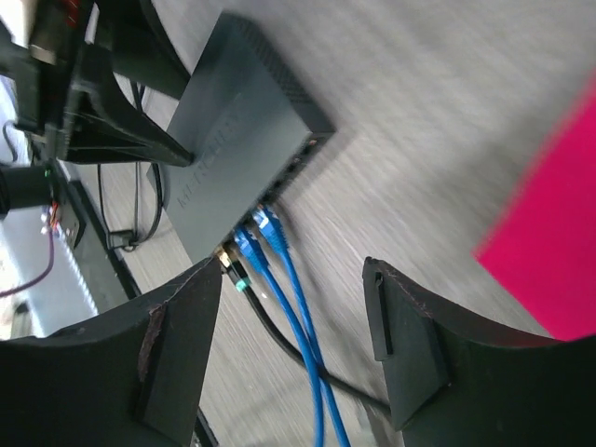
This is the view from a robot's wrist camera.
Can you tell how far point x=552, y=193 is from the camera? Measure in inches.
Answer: ~5.4 inches
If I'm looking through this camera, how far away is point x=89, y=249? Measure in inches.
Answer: ~19.6 inches
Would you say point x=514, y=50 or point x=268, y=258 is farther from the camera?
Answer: point x=268, y=258
